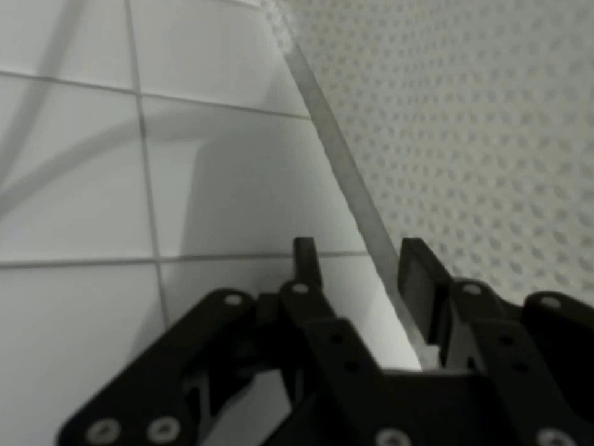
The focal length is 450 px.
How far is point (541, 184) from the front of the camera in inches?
6.53

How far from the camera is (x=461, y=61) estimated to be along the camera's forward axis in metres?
0.185

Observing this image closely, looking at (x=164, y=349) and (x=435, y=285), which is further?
(x=435, y=285)

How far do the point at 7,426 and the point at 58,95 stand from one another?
117 mm

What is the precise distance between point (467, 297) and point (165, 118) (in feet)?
0.460

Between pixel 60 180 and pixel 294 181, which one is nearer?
pixel 60 180

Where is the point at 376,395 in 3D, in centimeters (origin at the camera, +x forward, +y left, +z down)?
(7.9, -1.4, 3.0)

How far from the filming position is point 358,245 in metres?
0.218

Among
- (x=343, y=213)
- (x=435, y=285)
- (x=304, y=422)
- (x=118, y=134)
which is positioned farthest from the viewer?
(x=343, y=213)

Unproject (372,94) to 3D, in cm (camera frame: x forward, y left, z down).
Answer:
(21.7, -3.6, -6.1)

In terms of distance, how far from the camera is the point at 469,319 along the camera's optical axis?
113mm

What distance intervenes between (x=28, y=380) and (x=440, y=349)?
121 mm

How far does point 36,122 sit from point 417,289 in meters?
0.148

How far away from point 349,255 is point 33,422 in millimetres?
138

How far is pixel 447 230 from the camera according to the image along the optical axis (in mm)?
194

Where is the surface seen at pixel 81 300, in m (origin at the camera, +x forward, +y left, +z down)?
(0.142, 0.069, 0.025)

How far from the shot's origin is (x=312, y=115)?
24.3 cm

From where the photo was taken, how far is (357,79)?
22.3 cm

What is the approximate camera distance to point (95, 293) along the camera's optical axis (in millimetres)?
145

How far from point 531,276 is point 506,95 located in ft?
0.223

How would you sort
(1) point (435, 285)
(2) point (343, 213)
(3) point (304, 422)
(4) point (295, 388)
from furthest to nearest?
(2) point (343, 213)
(1) point (435, 285)
(4) point (295, 388)
(3) point (304, 422)

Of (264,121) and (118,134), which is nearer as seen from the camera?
(118,134)

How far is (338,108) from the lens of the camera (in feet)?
0.761
